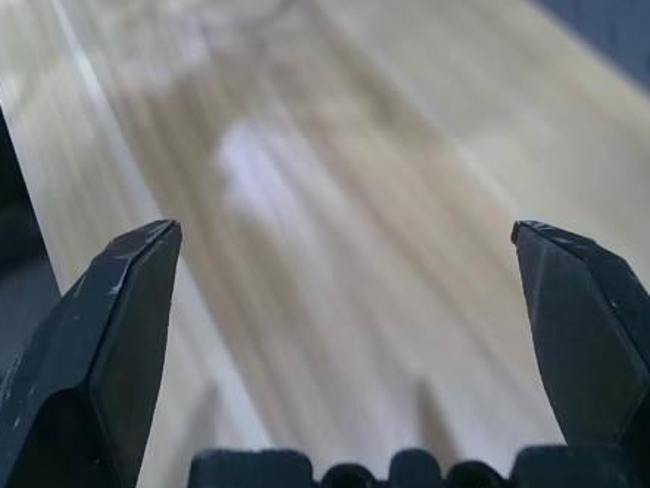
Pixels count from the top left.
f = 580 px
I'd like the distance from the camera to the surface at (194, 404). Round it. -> 22 centimetres
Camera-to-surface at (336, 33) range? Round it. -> 32 centimetres
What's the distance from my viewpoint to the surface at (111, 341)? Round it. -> 9 centimetres
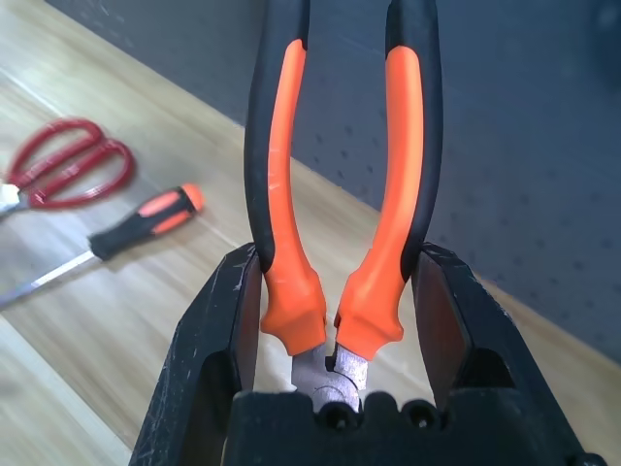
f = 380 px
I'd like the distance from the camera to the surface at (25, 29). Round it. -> 42 centimetres
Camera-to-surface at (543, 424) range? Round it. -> 6 centimetres
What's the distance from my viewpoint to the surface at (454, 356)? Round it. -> 9 centimetres
